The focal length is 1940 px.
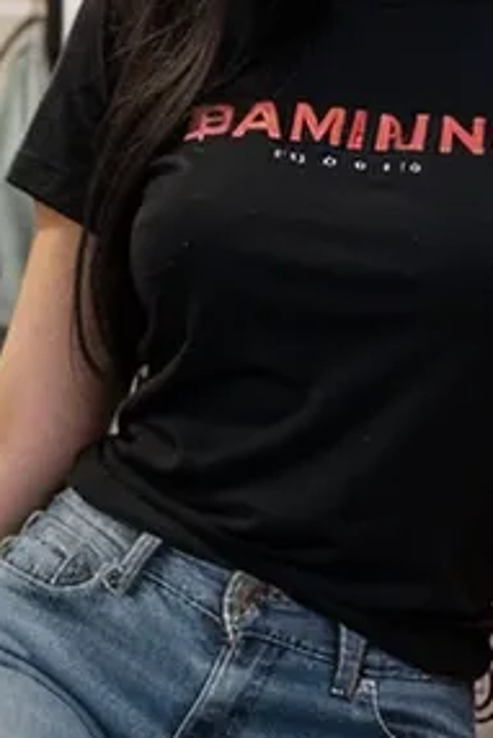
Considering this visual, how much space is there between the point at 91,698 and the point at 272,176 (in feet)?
0.97

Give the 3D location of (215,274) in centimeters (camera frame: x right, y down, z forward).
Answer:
(-2, -5, 106)

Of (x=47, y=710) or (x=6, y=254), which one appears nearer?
(x=47, y=710)

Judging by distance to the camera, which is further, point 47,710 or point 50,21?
point 50,21

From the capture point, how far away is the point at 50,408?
119 cm

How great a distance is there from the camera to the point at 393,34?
109cm

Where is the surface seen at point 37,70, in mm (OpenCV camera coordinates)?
(-350, -498, 3228)

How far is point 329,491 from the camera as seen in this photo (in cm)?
103

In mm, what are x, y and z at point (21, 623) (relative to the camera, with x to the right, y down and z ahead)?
(-121, 137, 1055)

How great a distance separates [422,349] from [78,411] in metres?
0.27

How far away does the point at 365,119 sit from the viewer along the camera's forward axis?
107cm

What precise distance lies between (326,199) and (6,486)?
0.94ft

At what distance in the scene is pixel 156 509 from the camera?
3.55 feet

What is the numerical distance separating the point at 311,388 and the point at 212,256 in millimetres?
91

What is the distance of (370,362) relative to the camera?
3.36 feet

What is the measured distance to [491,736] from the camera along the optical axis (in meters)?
1.44

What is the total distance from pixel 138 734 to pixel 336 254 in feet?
0.90

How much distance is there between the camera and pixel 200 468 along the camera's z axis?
1.07m

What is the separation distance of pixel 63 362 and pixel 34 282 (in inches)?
2.1

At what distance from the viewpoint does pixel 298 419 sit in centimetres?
104
